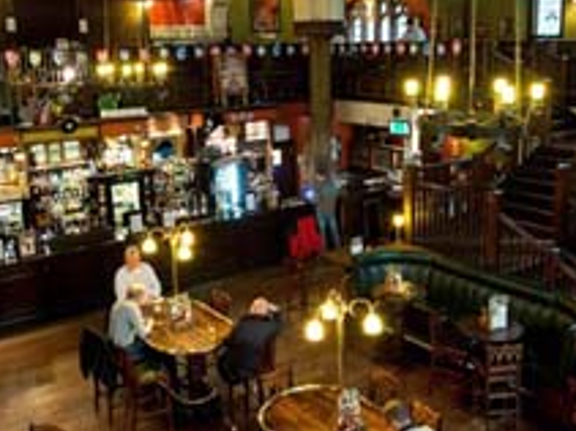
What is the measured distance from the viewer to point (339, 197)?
1444 cm

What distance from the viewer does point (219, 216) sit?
42.4ft

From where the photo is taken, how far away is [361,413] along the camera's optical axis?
614cm

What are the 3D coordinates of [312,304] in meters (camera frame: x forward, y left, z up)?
(11.36, -0.42, -1.39)

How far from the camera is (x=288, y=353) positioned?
9679 millimetres

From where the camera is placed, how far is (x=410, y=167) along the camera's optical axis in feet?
32.2

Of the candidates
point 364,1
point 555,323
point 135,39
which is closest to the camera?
point 555,323

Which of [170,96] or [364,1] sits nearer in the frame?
[170,96]

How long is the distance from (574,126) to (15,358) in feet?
32.2

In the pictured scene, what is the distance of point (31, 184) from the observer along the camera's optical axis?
41.0ft

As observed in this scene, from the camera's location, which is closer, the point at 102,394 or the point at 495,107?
the point at 102,394

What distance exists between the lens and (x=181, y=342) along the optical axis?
7733mm

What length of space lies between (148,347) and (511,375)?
159 inches

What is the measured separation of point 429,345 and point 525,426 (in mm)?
1513

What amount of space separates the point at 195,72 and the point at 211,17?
11.0ft

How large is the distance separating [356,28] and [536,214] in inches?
623

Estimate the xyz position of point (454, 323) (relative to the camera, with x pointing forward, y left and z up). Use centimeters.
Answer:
(831, -197, -125)

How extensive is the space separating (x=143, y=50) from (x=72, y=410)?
297 inches

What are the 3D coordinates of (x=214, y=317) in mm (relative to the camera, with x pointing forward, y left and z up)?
(8389, 833, -1172)

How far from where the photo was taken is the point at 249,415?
7.92 metres

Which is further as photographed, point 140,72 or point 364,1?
point 364,1

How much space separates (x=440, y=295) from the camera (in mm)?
9395

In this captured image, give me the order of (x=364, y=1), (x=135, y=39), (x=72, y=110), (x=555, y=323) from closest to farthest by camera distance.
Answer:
(x=555, y=323) → (x=72, y=110) → (x=135, y=39) → (x=364, y=1)
